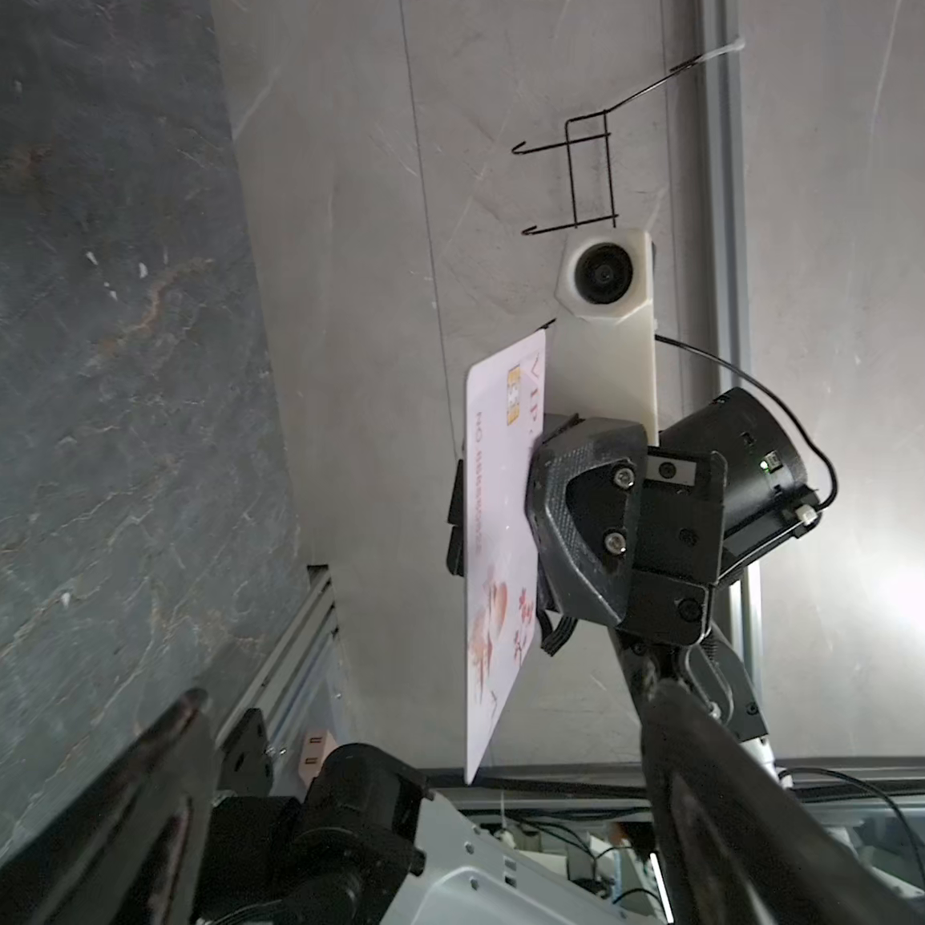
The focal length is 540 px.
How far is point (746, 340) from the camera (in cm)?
53.6
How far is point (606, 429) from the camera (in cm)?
18.3
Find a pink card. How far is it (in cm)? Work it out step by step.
Location: (502, 429)
Opposite edges: (493, 731), (506, 350)
Apparent span = √((506 − 493)² + (731 − 350)²) = 381 px
Actual span ≈ 8.3 cm
Depth = focal length × actual span ÷ apparent span = 540 × 8.3 ÷ 381 = 11.8 cm
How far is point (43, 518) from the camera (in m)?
0.277
